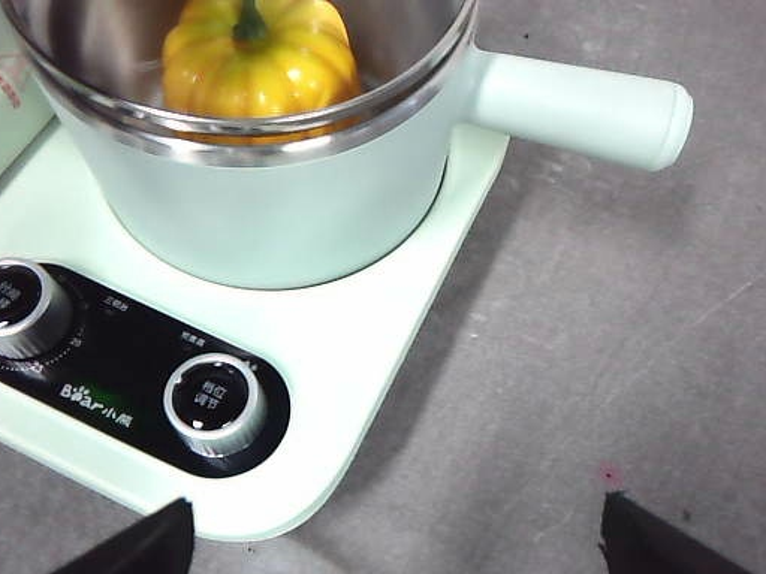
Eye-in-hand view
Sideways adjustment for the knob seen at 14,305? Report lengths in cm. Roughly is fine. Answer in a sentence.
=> The left/right gap between the gripper fingers and the knob seen at 14,305 measures 14cm to the left.
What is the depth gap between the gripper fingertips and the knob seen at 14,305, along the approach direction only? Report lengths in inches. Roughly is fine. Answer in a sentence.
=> Projected onto the approach axis, the distance from the fingertips to the knob seen at 14,305 comes to 5in.
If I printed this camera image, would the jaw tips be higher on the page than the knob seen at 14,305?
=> No.
